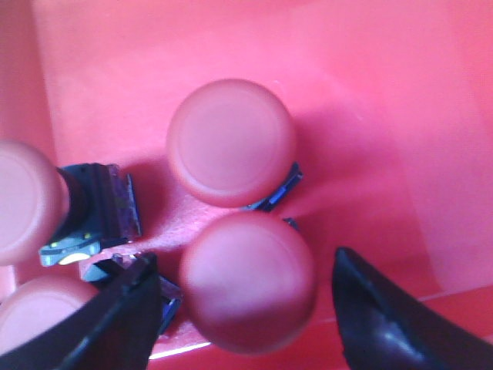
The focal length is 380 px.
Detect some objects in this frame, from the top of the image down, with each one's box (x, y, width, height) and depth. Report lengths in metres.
- red plastic bin: [0, 0, 493, 370], 0.179 m
- pink round push button: [166, 79, 130, 128], 0.105 m
- pink round push button: [0, 141, 63, 124], 0.109 m
- pink round push button: [179, 213, 137, 141], 0.100 m
- pink round push button: [0, 276, 97, 78], 0.103 m

